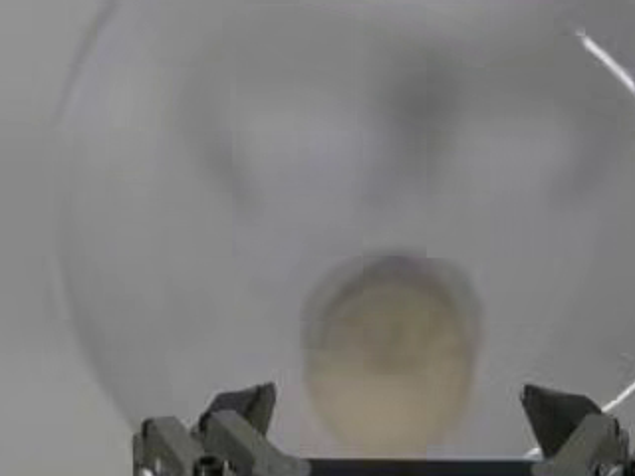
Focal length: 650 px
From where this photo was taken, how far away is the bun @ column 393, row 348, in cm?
From the lens, the bun @ column 393, row 348 is about 32 cm away.

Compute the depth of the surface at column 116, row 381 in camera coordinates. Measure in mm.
The estimated depth of the surface at column 116, row 381 from the camera is 314 mm.

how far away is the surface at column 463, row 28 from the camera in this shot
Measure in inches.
In camera coordinates, the surface at column 463, row 28 has a depth of 12 in.

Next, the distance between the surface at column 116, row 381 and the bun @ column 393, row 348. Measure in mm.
Measured in 3D, the distance from the surface at column 116, row 381 to the bun @ column 393, row 348 is 134 mm.

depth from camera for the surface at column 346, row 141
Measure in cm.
The surface at column 346, row 141 sits 32 cm from the camera.

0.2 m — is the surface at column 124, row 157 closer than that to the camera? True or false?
False.

